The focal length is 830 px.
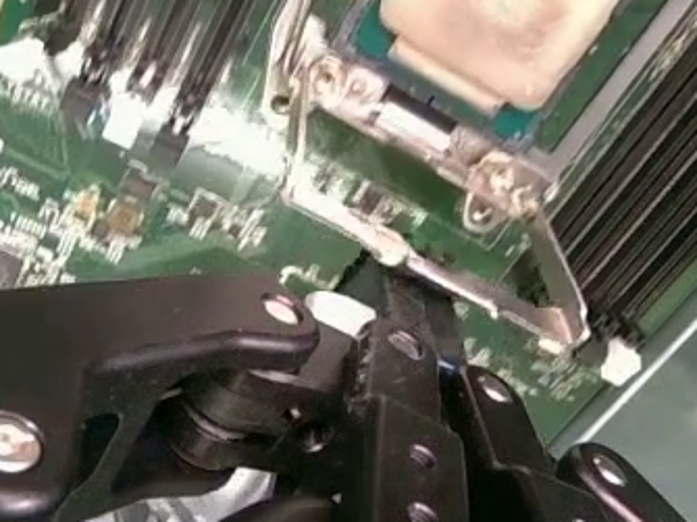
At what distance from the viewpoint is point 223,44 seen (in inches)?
7.27

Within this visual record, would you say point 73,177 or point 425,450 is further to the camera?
point 73,177

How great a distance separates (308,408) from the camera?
0.114m

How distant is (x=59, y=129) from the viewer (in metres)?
0.195

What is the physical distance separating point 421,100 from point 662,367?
0.099 metres

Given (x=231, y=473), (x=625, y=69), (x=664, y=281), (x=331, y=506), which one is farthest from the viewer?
(x=664, y=281)

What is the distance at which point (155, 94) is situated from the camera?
0.182 m

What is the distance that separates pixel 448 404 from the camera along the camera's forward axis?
130 millimetres

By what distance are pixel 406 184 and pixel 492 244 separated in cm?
2.8

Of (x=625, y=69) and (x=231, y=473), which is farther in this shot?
(x=625, y=69)

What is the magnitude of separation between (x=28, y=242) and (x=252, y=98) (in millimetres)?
70

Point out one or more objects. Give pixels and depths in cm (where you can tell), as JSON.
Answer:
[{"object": "wire lever", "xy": [560, 285]}, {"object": "socket", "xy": [348, 86], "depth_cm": 18.5}]

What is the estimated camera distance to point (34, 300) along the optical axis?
89mm

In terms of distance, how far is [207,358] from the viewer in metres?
0.101

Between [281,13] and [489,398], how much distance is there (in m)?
0.097

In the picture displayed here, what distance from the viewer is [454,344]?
0.142m

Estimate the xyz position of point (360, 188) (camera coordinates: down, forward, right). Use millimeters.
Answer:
(-17, 204, 3)

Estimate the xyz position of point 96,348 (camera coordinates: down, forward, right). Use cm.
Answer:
(0.9, 8.6, -2.7)
